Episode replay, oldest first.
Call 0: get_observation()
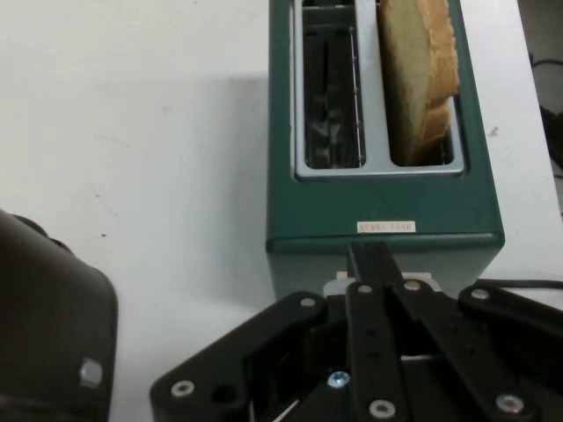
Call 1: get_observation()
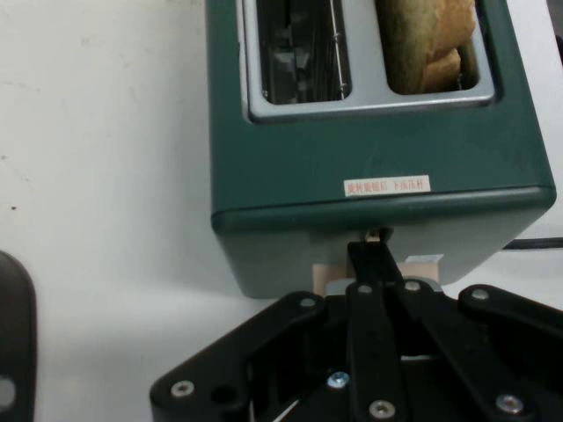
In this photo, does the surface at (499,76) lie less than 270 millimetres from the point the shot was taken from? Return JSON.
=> {"answer": true}
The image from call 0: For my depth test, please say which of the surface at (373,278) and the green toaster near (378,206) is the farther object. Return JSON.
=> {"answer": "green toaster near (378,206)"}
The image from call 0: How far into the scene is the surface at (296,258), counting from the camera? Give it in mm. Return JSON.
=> {"answer_mm": 286}
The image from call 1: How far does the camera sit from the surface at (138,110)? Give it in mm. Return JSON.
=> {"answer_mm": 384}
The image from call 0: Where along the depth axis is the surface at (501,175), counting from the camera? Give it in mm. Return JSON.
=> {"answer_mm": 465}
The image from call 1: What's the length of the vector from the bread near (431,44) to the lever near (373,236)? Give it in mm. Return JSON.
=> {"answer_mm": 77}
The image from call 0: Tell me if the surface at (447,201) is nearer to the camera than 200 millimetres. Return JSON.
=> {"answer": false}
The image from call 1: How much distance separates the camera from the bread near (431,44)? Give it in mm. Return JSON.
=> {"answer_mm": 205}
